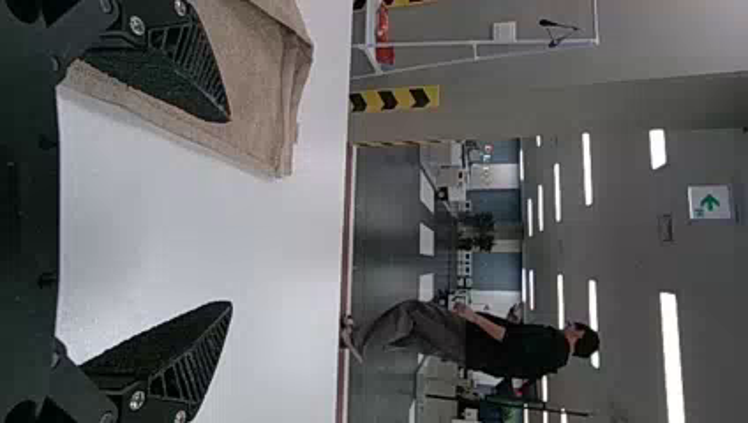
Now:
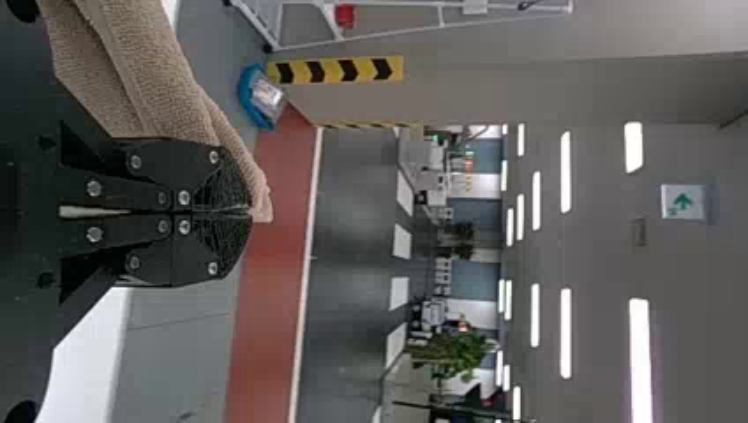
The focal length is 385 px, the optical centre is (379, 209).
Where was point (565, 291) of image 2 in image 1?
[591, 283]
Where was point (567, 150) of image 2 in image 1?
[587, 145]
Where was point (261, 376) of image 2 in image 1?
hidden
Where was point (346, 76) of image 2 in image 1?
[386, 105]
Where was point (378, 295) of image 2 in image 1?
[407, 292]
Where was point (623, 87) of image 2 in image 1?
[648, 103]
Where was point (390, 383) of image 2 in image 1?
[423, 377]
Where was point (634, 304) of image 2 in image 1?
[664, 297]
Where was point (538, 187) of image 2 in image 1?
[558, 179]
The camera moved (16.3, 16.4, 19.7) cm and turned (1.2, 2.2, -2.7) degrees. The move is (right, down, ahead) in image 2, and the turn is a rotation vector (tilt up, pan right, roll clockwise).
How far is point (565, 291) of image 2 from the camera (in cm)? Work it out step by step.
Same point in image 1: (591, 283)
Lens distortion: small
Corrected for the turn = (591, 283) rotated by (-1.2, -2.2, 2.7) degrees = (569, 299)
Parallax in y = 299 - 291 = 8 px, too small to triangulate
Estimated depth ≈ 575.4 cm
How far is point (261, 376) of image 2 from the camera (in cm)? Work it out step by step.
Same point in image 1: hidden, so can't triangulate
Estimated depth ≈ 244.0 cm
